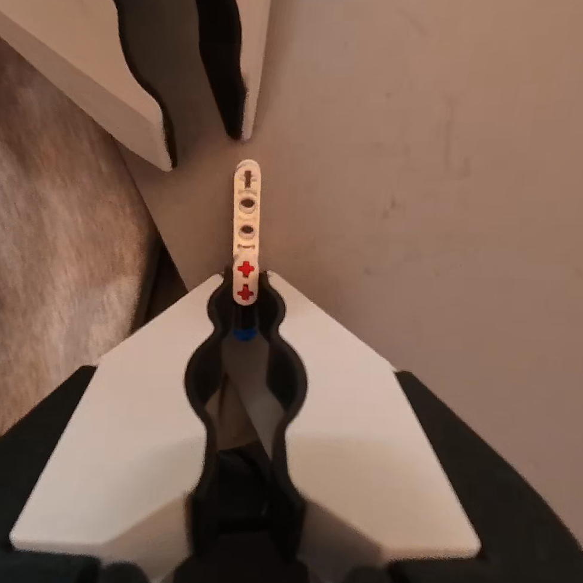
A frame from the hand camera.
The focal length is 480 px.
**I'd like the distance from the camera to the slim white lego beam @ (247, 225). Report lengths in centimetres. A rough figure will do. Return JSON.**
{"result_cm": 15}

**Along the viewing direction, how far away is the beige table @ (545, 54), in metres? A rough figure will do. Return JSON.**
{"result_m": 0.14}

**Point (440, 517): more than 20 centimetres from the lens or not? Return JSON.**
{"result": false}

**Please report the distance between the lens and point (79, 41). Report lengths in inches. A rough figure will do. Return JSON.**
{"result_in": 4}

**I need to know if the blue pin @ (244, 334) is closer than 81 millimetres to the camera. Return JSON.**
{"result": false}

